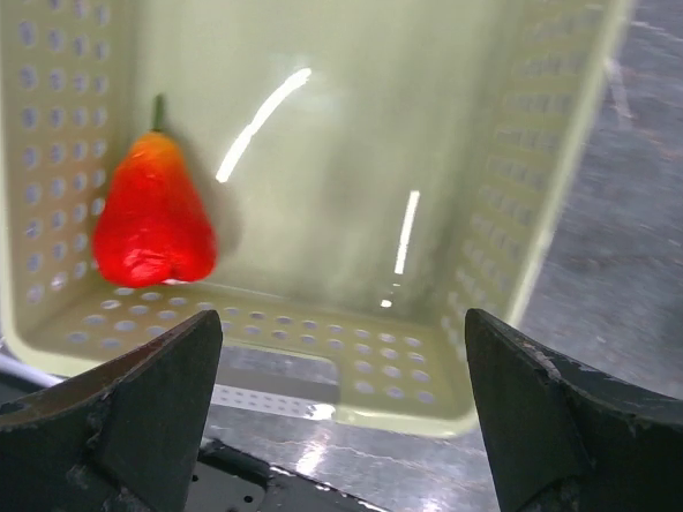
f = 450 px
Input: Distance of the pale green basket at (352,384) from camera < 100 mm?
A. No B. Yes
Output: A.
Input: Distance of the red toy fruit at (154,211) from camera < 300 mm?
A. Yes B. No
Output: A.
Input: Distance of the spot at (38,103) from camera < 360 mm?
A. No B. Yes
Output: B.
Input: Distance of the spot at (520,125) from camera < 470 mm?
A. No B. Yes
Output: B.
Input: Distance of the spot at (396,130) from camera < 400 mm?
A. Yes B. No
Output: A.
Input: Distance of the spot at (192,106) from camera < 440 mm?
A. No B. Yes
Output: B.
